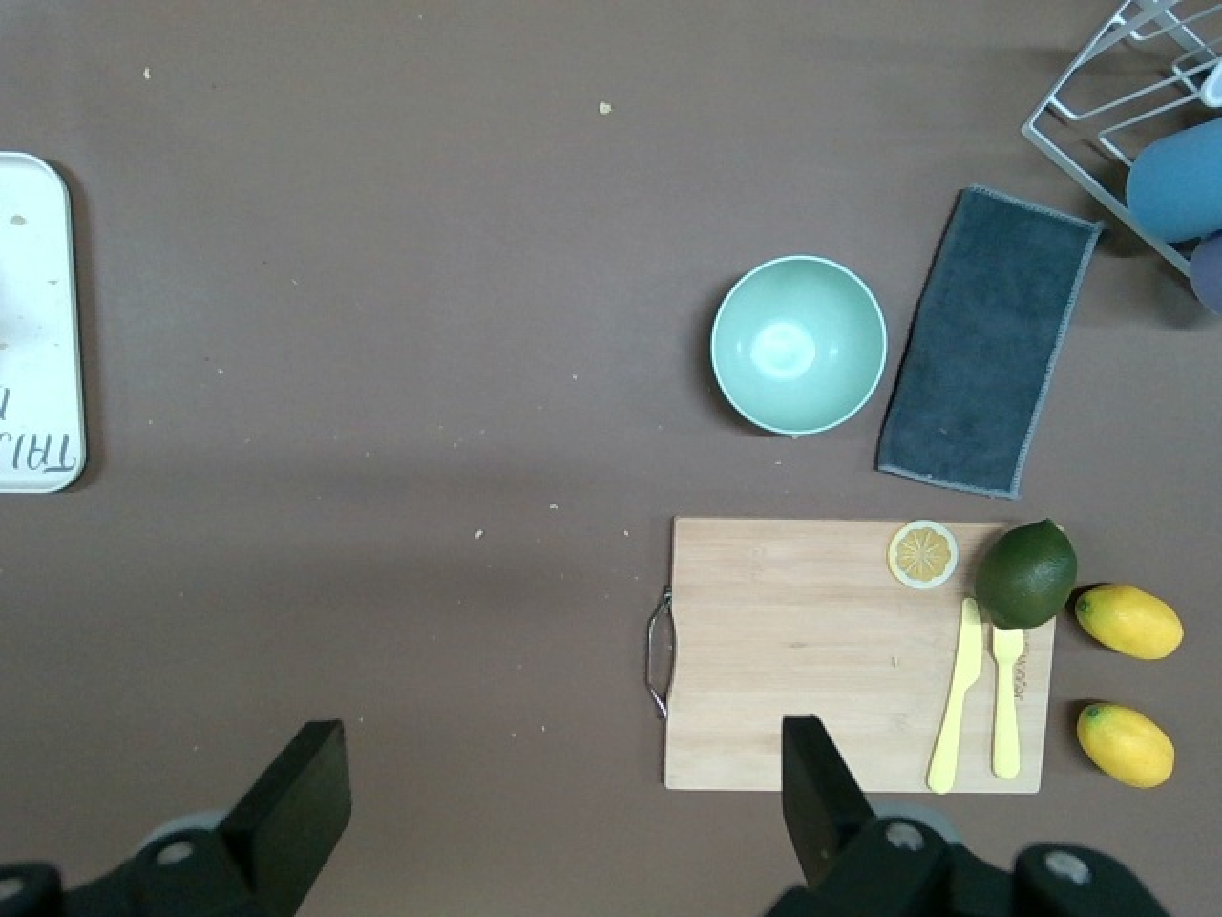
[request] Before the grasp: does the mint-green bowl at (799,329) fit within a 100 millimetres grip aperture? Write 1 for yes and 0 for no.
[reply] 0
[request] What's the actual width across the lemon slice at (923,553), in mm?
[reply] 58 millimetres wide.
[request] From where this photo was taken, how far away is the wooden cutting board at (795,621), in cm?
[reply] Estimated at 61.7 centimetres.
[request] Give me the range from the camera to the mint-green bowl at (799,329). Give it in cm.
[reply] Its depth is about 59.3 centimetres.
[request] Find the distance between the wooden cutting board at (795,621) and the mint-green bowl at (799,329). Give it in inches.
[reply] Roughly 9.5 inches.
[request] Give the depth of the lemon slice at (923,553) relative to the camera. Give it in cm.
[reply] I'd estimate 61.2 centimetres.
